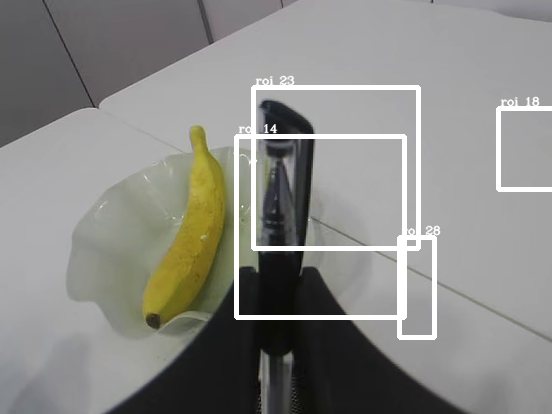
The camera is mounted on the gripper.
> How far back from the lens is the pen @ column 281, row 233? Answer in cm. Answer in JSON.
{"answer_cm": 10.4}
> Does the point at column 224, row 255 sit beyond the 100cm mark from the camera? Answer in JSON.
{"answer": false}
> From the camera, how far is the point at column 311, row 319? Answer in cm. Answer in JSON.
{"answer_cm": 8.9}
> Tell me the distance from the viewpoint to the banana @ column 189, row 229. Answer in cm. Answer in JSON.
{"answer_cm": 39.8}
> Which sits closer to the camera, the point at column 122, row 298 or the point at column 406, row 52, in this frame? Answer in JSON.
{"answer": "point at column 122, row 298"}
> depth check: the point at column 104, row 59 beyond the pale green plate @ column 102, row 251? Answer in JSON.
{"answer": true}
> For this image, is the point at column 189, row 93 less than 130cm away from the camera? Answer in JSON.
{"answer": true}
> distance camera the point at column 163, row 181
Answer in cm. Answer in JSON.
{"answer_cm": 44.6}
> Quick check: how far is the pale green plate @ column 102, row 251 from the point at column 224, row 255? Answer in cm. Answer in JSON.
{"answer_cm": 10.9}
